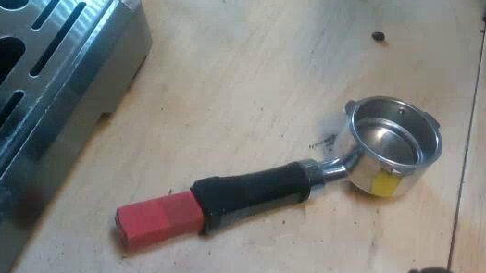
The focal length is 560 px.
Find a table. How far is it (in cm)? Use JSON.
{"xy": [264, 60], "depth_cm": 42.4}
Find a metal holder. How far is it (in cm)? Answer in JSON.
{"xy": [264, 194], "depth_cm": 33.2}
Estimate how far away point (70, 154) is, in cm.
33.4
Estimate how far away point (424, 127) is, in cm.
36.0
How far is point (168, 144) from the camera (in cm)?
37.3
